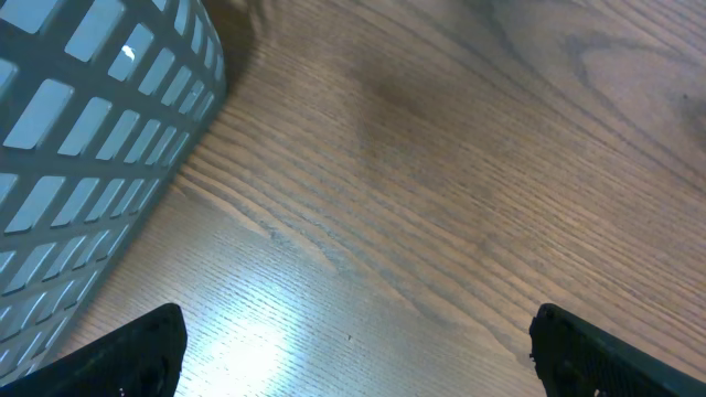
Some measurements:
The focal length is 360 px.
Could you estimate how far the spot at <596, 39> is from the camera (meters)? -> Roughly 0.296 metres.
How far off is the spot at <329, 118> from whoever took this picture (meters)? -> Roughly 0.292 metres.
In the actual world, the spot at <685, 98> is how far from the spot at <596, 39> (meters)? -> Roughly 0.089 metres.
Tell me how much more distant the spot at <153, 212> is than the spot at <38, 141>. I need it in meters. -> Roughly 0.165 metres.
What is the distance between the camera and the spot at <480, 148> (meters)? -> Roughly 0.293 metres.
